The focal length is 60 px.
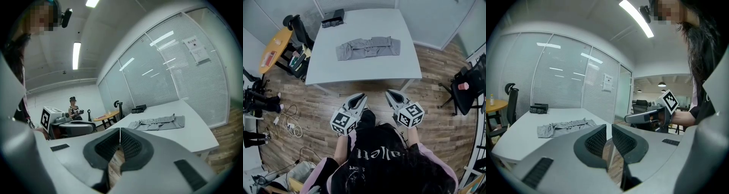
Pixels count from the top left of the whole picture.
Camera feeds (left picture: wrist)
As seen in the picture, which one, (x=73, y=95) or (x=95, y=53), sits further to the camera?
(x=73, y=95)

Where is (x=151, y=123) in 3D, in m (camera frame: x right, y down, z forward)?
(0.284, 0.247, 0.487)

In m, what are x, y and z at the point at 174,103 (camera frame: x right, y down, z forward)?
(0.820, 0.094, 0.703)

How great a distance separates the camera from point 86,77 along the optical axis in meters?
2.807

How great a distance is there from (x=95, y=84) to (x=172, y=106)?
3471mm

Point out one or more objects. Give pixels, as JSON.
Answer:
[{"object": "person", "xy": [73, 106]}]

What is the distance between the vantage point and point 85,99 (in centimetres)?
266.4

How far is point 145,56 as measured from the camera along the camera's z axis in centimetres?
103.1

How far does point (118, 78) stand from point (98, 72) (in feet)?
4.884

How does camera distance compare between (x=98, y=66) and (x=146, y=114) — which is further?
(x=98, y=66)

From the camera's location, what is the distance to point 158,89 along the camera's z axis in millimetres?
1025

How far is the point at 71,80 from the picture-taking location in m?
2.093

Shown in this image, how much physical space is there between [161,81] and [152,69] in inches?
11.91

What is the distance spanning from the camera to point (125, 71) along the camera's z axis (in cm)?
151.9

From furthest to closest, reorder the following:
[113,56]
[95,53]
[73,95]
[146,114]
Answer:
[73,95]
[95,53]
[113,56]
[146,114]

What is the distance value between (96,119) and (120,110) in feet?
2.963

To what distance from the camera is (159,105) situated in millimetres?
957

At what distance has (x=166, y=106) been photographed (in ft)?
2.415
